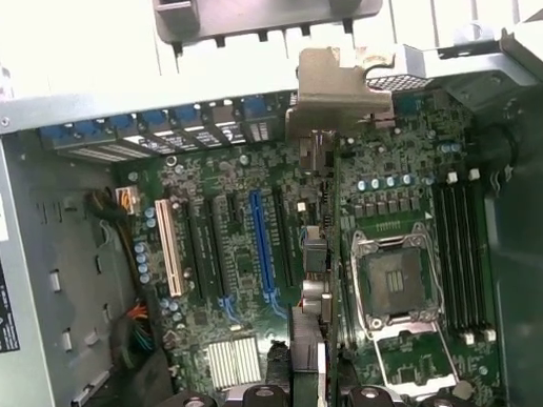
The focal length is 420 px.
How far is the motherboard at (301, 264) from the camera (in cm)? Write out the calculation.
Real size ~ 31.7 cm
Opposite edges: (140, 280), (487, 246)
Size in the image = sqrt((487 - 140)**2 + (280 - 246)**2) = 349 px
Depth = focal length * real size / size in the image = 420 * 31.7 / 349 = 38.1 cm
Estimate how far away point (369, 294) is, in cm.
38.1
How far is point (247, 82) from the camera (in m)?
0.219
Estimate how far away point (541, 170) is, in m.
0.288
